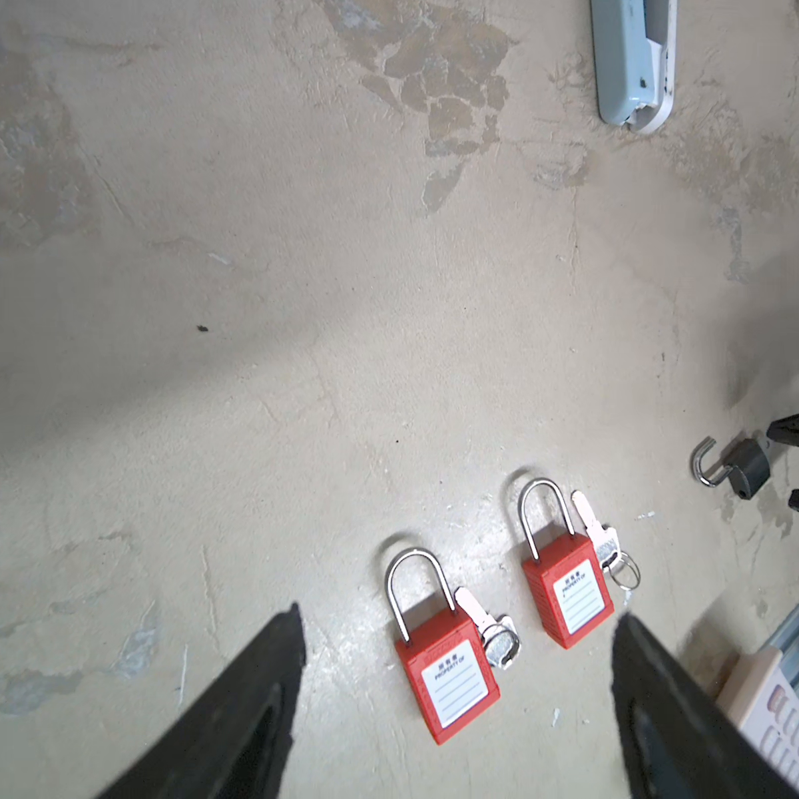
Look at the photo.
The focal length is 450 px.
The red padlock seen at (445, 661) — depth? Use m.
0.219 m
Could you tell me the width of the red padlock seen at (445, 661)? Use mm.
39 mm
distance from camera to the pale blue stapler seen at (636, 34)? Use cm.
26.9 cm
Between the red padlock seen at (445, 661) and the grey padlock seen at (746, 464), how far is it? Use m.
0.249 m
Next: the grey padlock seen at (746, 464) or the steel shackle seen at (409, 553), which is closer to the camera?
the steel shackle
